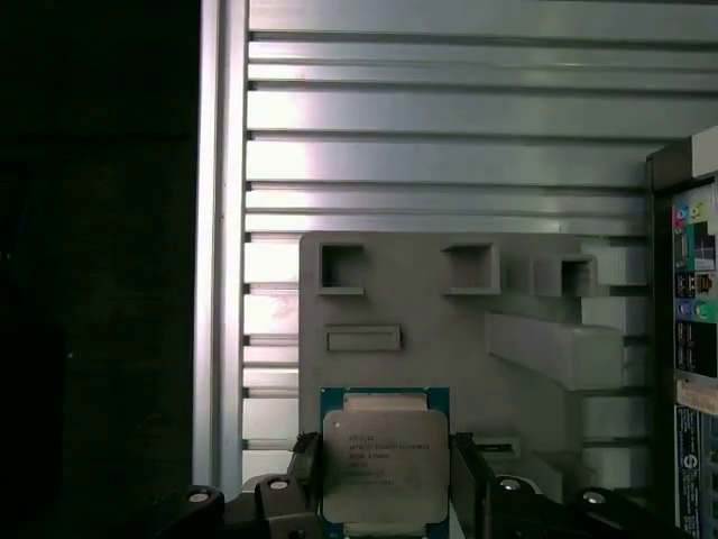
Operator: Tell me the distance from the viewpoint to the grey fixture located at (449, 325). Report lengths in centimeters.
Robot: 33.9 cm
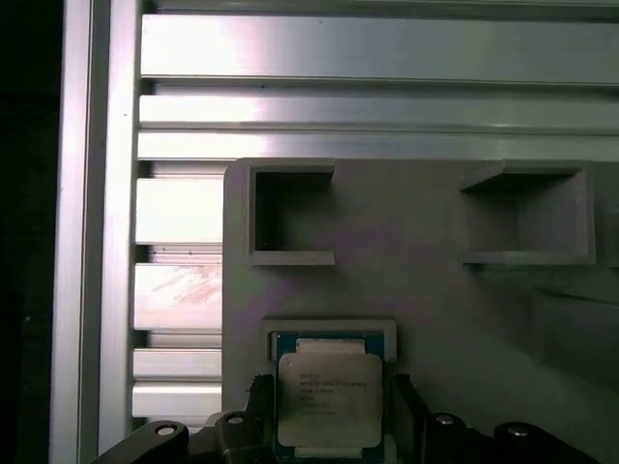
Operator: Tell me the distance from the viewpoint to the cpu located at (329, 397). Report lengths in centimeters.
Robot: 15.5 cm
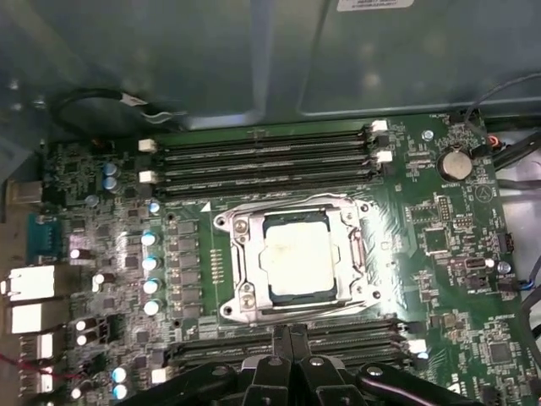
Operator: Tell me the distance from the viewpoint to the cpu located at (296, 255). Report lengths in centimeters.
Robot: 20.9 cm
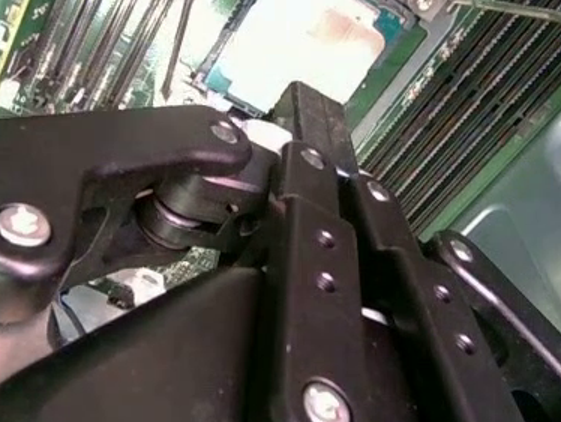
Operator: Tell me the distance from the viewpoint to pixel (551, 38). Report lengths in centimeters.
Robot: 19.1 cm
